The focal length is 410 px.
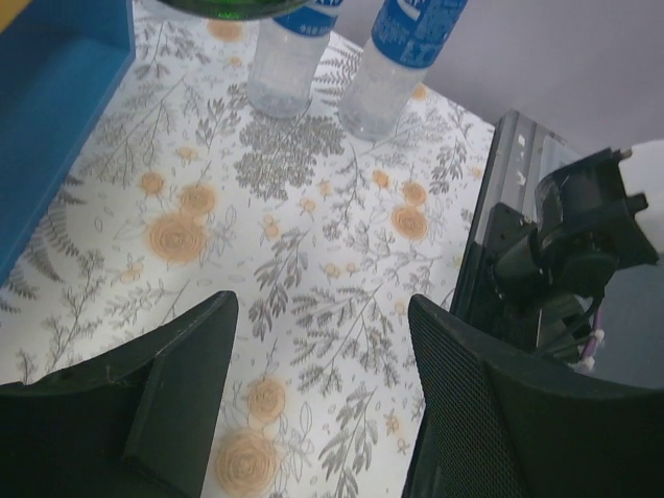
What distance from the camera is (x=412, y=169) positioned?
1.482 feet

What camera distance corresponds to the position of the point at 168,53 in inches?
16.33

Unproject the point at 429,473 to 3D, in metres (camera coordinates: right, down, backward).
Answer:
(0.072, 0.165, -0.298)

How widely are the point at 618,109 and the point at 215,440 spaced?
59.4cm

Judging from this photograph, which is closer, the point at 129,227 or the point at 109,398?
the point at 109,398

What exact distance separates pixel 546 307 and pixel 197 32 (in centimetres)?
46.4

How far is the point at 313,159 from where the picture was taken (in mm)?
410

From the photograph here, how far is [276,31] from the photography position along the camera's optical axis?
1.141 ft

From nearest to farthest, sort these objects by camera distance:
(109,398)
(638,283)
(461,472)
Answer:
(109,398) → (461,472) → (638,283)

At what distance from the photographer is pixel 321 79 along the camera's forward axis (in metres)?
0.475

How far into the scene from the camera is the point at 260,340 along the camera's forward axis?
30.2 cm

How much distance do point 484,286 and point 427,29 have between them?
0.235 metres

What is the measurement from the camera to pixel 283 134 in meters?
0.413

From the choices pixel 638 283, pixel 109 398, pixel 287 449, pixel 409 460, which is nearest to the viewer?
pixel 109 398

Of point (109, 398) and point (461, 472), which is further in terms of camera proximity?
point (461, 472)

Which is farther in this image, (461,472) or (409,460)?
(409,460)

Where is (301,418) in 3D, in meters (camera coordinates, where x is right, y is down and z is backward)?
(-0.022, 0.118, -0.284)

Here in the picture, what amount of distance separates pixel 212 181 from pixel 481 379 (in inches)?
12.54

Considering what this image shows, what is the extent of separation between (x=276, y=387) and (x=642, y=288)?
45.6cm

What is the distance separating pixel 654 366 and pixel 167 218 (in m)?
0.500

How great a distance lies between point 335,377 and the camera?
0.307 metres

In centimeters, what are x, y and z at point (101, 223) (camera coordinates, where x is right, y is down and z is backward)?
(-17.4, -1.9, -30.5)

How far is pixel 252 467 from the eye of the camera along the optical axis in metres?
0.260
